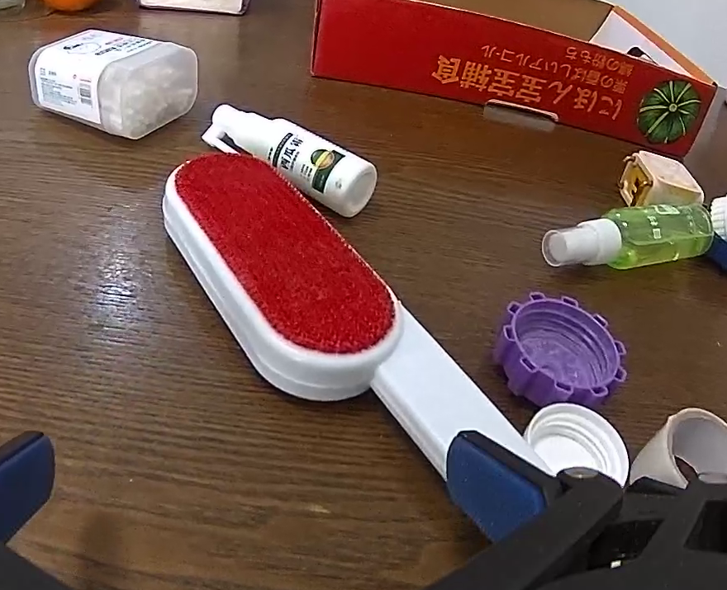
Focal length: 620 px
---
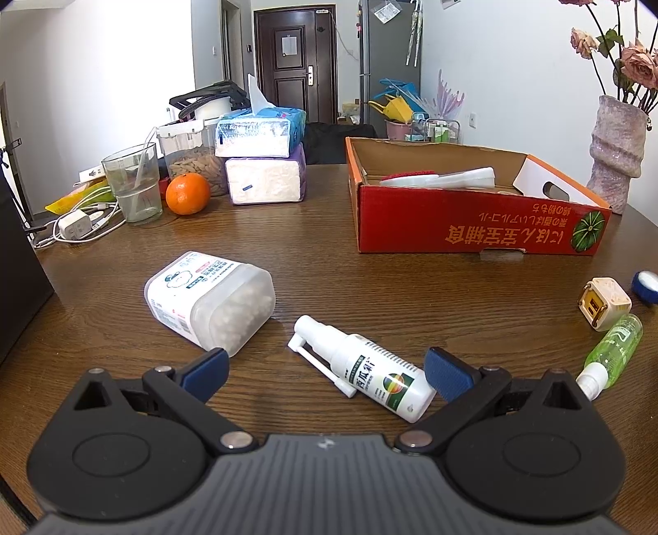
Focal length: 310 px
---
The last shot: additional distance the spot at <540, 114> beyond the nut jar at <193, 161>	0.51 m
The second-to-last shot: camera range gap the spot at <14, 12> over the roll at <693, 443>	0.26 m
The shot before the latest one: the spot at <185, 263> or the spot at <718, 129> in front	The spot at <185, 263>
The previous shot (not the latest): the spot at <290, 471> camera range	0.19 m
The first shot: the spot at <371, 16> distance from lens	0.39 m
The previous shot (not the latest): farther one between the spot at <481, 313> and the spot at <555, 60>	The spot at <555, 60>
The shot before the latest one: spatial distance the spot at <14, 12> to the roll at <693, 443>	0.60 m
